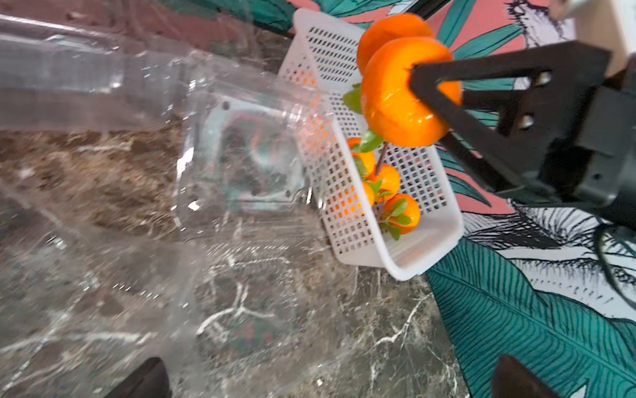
The held orange @ (x=395, y=101) has a depth from the camera of 18cm.
Between pixel (x=410, y=373) and pixel (x=523, y=229), the distance is 31cm.
Comparing pixel (x=141, y=243) and pixel (x=540, y=57), the more distant object is pixel (x=141, y=243).
